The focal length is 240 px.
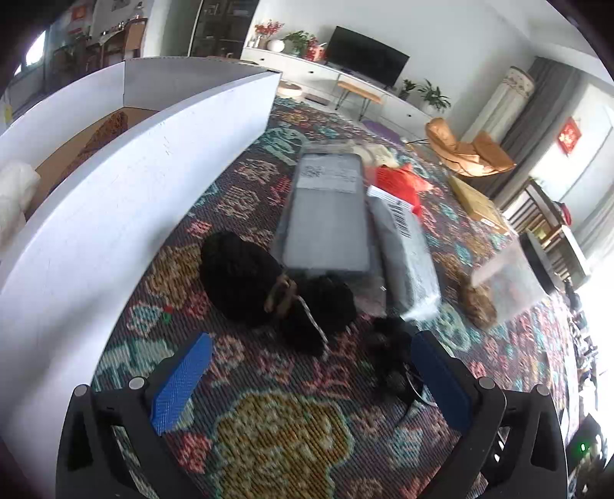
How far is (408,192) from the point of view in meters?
0.257

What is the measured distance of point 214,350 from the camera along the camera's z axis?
0.469ft

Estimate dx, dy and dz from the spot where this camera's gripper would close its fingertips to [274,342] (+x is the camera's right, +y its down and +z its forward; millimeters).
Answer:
(-26, 21, 31)

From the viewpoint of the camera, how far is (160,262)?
0.526 feet

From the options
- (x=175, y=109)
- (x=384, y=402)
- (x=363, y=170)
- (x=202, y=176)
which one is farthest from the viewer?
(x=363, y=170)

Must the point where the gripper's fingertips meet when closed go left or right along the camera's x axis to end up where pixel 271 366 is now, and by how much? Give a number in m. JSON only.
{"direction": "left", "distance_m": 0.027}

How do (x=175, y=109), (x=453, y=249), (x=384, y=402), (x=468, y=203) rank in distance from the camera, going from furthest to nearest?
1. (x=468, y=203)
2. (x=453, y=249)
3. (x=384, y=402)
4. (x=175, y=109)

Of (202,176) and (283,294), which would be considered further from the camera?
(202,176)

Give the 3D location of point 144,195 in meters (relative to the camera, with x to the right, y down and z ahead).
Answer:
(-0.103, -0.042, 0.115)

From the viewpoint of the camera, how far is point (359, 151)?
0.999 feet

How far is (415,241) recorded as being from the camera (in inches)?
8.25

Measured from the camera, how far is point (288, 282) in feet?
0.476

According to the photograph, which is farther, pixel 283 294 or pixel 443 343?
pixel 443 343

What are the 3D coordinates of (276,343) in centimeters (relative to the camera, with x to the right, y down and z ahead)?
(-2.5, 5.7, 16.1)

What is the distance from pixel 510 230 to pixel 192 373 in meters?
0.819

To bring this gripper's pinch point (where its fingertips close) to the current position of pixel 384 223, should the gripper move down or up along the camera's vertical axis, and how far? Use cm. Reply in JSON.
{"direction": "up", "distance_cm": 7.0}

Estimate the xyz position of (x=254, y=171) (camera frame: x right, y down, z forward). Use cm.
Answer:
(-6.6, -10.7, 25.5)

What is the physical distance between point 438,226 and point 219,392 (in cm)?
37.0

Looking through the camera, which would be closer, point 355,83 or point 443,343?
point 443,343

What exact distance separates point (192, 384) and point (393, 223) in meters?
0.186

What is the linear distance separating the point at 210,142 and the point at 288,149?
15.9 cm

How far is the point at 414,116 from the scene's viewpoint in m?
2.158

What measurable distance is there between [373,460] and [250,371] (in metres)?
0.117

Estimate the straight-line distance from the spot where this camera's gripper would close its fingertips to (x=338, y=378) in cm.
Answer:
6.3

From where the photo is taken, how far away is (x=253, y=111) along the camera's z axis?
0.231 metres

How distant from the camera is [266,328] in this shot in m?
0.165

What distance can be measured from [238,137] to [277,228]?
127 mm
